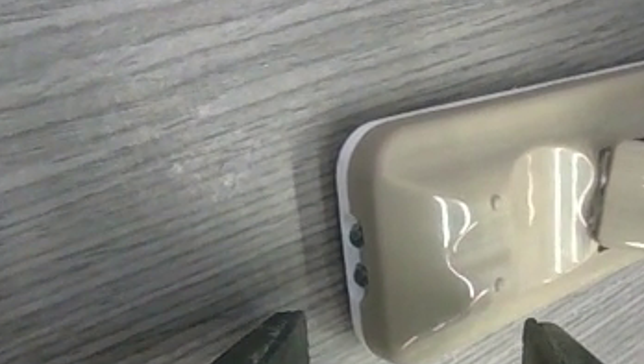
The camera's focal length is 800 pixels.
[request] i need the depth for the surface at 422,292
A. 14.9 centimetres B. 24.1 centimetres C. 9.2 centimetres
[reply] A
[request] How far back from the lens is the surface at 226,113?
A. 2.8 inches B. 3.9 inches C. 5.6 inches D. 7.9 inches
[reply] C
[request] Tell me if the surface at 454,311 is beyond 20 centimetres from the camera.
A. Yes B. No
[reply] B
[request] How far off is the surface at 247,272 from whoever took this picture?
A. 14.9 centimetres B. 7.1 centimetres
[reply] A
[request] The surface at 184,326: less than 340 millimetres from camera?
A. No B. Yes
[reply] B
